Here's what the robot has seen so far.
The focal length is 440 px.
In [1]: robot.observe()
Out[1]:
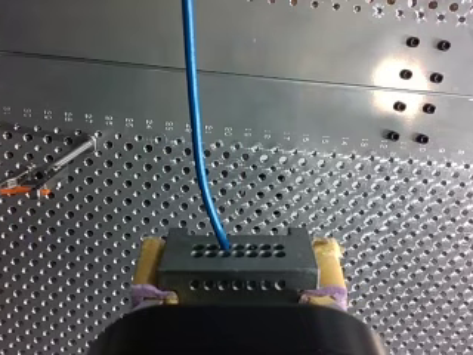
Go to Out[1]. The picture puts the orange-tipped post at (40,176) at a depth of 33 cm.
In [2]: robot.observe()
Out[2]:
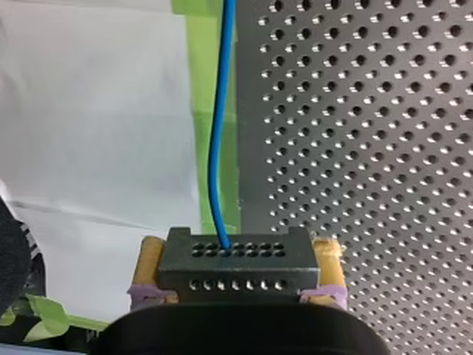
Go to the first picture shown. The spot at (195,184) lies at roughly 47 cm from the camera.
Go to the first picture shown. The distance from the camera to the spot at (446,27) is 43 cm.
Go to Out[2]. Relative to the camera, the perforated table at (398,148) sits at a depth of 36 cm.
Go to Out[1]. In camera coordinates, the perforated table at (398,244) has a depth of 49 cm.
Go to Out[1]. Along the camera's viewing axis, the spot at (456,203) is 48 cm out.
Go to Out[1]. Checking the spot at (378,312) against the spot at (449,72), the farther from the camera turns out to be the spot at (378,312).
